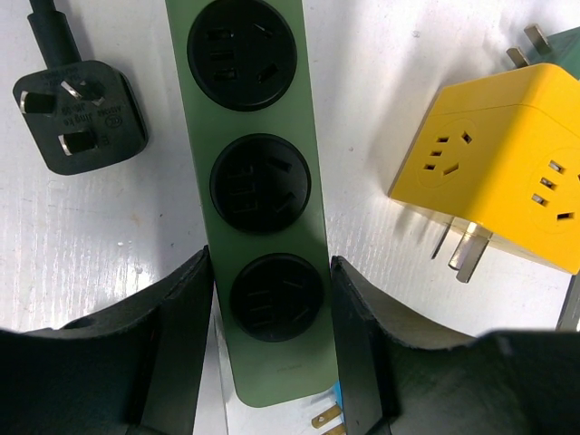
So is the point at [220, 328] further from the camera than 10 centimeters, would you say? yes
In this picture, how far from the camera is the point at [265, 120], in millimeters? 125 millimeters
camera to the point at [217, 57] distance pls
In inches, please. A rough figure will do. 5 inches
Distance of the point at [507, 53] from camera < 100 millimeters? no
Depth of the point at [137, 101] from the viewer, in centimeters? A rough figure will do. 14 centimeters
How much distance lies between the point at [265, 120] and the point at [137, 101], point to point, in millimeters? 53 millimeters
